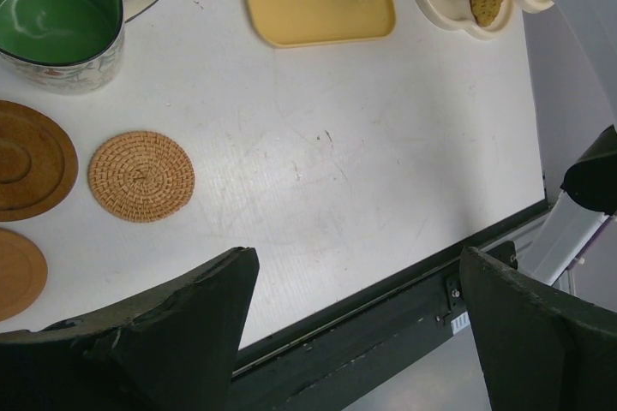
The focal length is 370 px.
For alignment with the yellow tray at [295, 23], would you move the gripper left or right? Left.
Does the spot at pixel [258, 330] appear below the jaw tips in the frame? Yes.
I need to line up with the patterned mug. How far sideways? 291mm to the left.
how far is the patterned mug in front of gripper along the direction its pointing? 270mm.
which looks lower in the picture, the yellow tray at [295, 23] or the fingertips The fingertips.
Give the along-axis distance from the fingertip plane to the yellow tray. 408mm.
